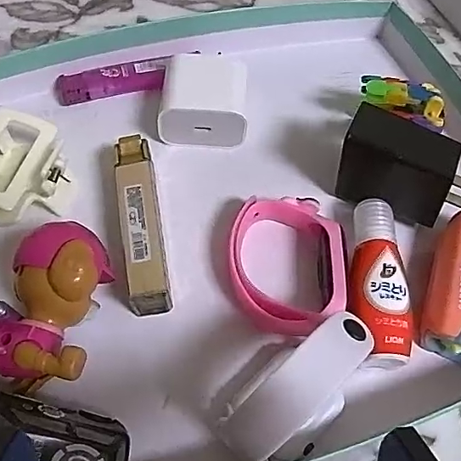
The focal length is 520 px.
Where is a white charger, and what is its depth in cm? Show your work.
Position in the image: (202, 109)
Edge pixels: (162, 98), (245, 102)
Apparent size = √((245 - 162)² + (102 - 98)²) = 83 px
Real size ≈ 3.9 cm
Depth = focal length × real size / apparent size = 520 × 3.9 / 83 = 24.4 cm
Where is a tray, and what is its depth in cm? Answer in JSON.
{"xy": [160, 373], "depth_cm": 20.6}
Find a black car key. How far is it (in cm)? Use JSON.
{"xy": [84, 449], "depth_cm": 16.1}
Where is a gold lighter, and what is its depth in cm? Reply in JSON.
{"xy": [136, 181], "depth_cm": 21.7}
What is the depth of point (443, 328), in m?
0.20
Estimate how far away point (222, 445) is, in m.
0.20
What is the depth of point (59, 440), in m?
0.16
